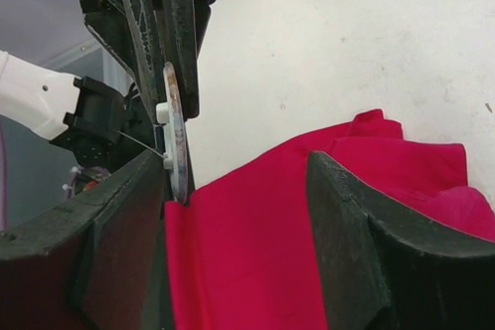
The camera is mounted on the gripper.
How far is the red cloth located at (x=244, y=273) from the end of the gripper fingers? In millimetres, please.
353 millimetres
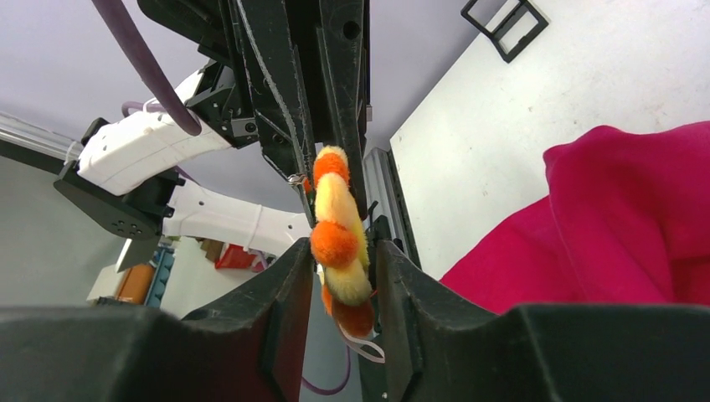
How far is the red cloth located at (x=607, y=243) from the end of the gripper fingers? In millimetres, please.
181 millimetres
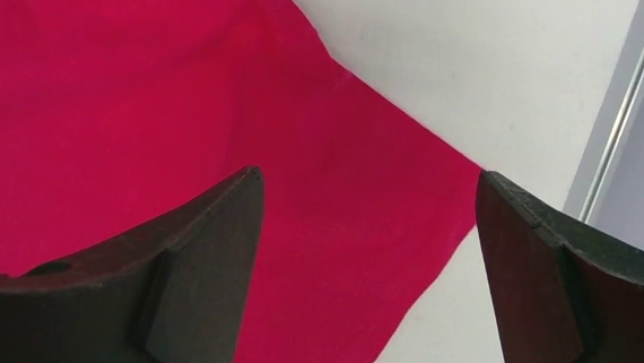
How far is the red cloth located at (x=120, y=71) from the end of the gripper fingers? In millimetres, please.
137 millimetres
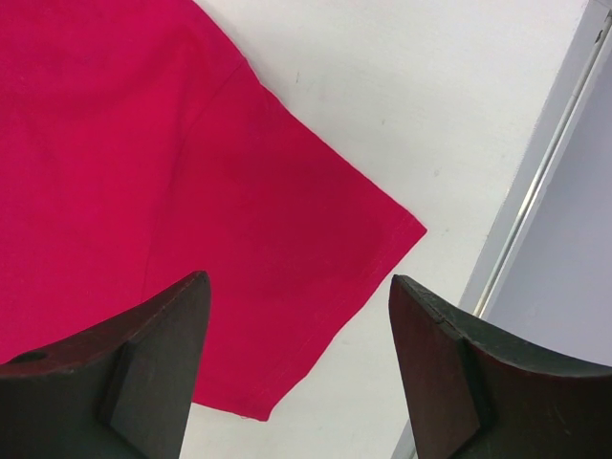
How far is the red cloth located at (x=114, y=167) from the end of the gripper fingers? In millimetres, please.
133 millimetres
